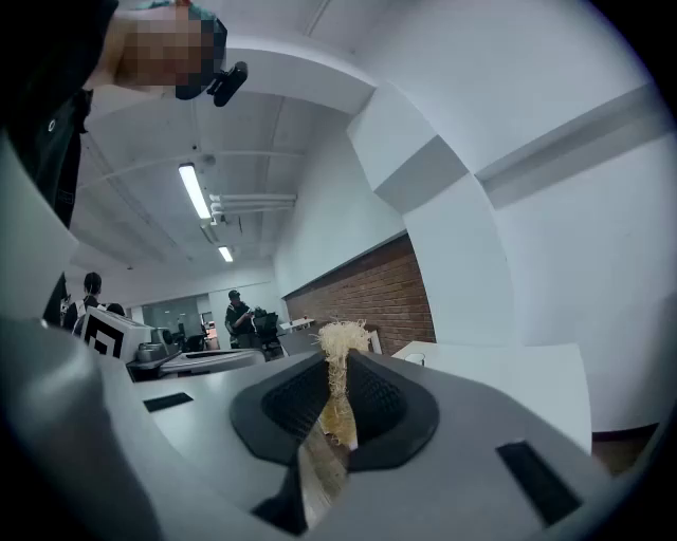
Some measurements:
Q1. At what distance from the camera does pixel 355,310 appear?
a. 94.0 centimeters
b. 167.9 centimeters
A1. b

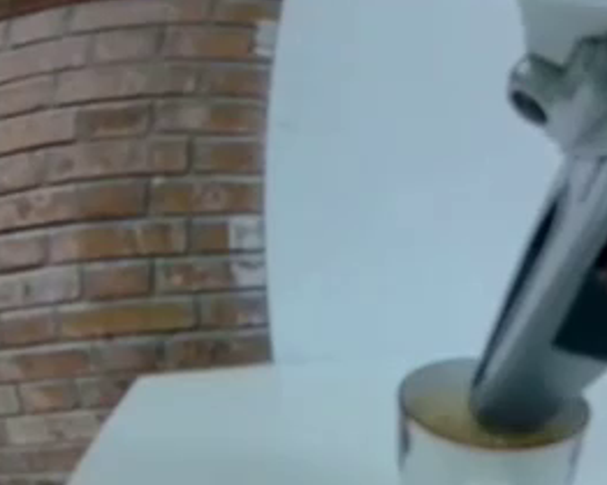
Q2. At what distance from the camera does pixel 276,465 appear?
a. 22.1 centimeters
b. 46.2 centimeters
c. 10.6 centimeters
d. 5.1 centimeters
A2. a

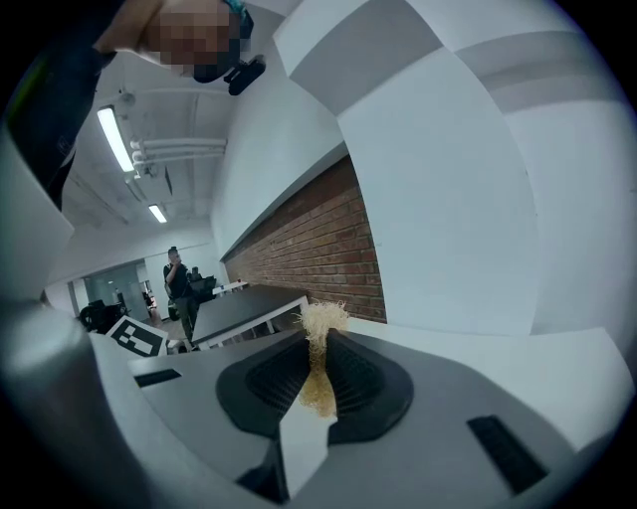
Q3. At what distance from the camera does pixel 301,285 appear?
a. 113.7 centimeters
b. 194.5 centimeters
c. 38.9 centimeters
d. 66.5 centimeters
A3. a

